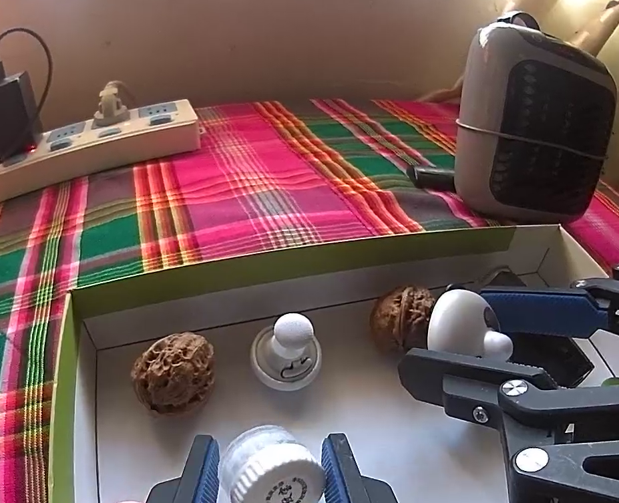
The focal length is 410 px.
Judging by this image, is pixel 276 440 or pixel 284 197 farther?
pixel 284 197

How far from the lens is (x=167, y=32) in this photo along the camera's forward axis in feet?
1.335

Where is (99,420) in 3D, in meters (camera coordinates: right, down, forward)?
(-0.076, 0.058, 0.125)

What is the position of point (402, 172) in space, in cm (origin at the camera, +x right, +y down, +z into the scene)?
(7.1, -6.2, 30.7)

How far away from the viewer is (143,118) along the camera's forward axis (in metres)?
0.310

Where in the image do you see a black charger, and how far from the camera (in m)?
(9, 114), 0.249 m

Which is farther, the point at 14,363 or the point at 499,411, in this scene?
the point at 14,363

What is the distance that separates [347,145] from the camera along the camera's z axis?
34.0cm

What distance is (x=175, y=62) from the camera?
1.405 feet

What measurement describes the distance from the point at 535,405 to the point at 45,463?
0.157 m

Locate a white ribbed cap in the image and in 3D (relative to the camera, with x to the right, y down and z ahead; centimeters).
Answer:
(274, 476), at (-0.8, 5.6, 9.2)

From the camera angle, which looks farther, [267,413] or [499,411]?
[267,413]

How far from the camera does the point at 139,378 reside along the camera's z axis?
0.117 meters

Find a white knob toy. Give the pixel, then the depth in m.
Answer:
(289, 349), 0.134 m

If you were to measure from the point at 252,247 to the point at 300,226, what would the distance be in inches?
1.30

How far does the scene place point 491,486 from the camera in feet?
0.386

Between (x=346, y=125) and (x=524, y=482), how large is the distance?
1.176 feet

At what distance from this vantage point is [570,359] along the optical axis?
0.472ft

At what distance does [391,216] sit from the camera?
25.1cm

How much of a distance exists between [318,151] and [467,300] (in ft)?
0.691
